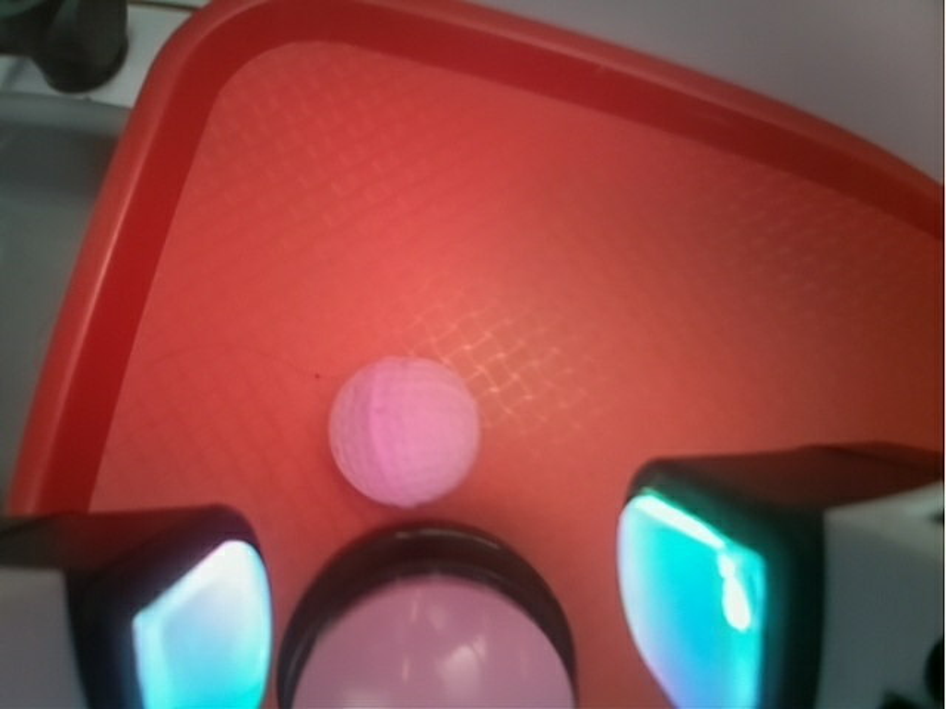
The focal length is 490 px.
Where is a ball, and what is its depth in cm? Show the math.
Pixel: (405, 417)
Edge pixels: (330, 432), (479, 432)
Apparent size = 479 − 330 = 149 px
True size ≈ 4.0 cm
Depth = focal length × true size ÷ apparent size = 490 × 4.0 ÷ 149 = 13.2 cm
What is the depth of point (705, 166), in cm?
18.0
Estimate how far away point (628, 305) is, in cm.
16.9
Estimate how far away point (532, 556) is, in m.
0.154
